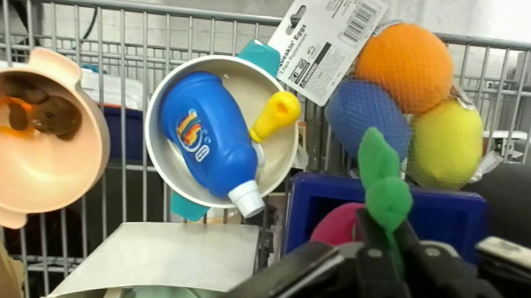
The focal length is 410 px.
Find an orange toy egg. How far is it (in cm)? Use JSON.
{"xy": [405, 62], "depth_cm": 33.6}
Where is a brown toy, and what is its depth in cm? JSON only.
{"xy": [43, 111], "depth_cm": 34.2}
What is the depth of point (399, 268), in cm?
13.6
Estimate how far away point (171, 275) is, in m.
0.295
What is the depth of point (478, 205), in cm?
28.0
